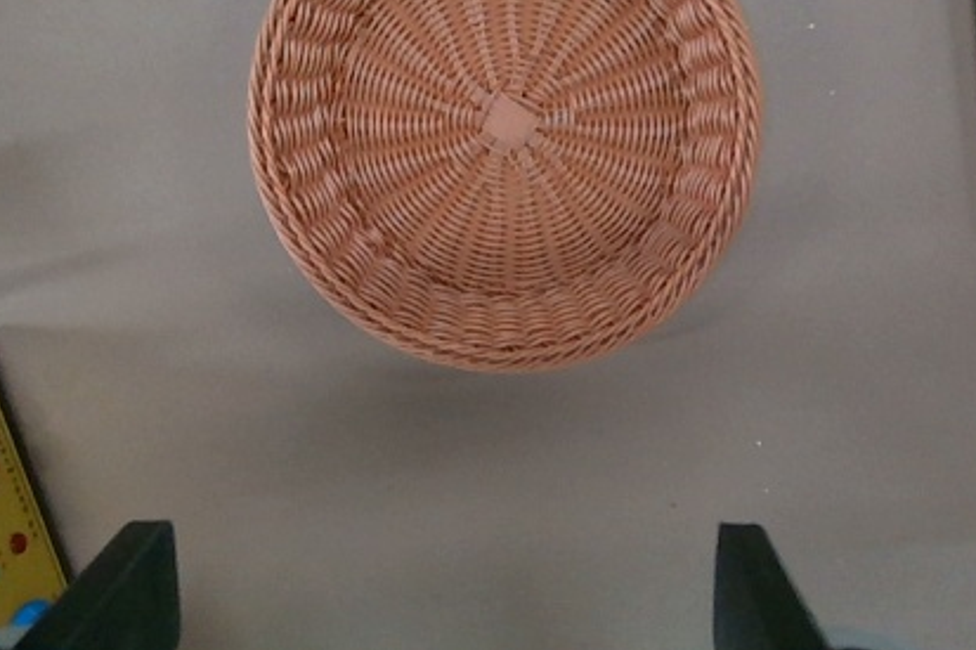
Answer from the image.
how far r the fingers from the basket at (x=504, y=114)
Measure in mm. Approximately 420 mm.
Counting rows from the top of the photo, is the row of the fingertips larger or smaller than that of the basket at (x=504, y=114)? Larger.
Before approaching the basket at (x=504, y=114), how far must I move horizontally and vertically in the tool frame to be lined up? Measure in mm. 4 mm to the right and 64 mm up.
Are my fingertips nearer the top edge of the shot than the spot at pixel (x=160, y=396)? No.
